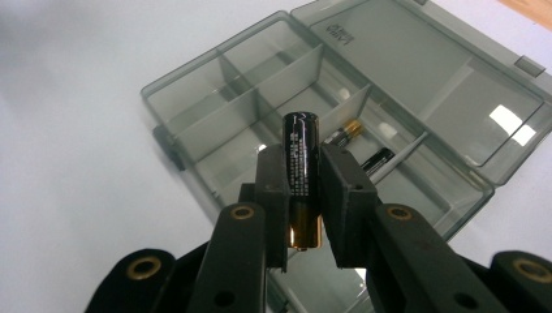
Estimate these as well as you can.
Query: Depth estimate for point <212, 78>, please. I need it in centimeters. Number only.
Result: 23
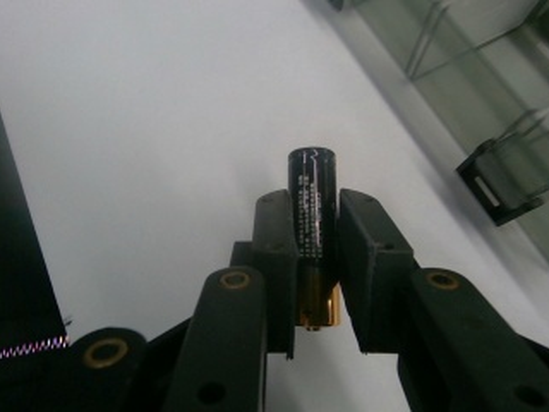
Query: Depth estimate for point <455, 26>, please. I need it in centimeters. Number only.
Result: 12
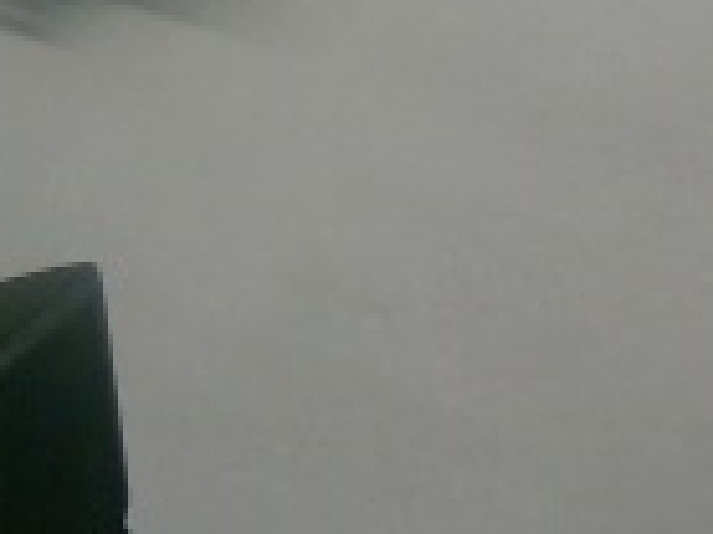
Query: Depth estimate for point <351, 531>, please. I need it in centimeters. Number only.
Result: 17
